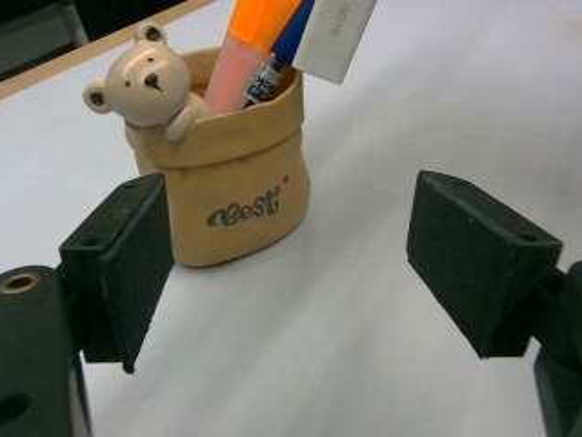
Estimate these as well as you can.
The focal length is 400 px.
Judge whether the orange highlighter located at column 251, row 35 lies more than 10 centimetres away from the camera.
Yes
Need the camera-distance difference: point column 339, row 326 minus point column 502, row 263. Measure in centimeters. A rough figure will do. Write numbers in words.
Nine centimetres
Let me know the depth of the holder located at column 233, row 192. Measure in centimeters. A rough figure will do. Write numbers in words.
Sixteen centimetres
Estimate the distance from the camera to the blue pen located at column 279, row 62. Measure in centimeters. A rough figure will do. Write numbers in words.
Sixteen centimetres
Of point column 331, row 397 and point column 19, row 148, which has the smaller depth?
Point column 331, row 397
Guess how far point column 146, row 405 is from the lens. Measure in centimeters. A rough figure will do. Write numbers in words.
Fifteen centimetres
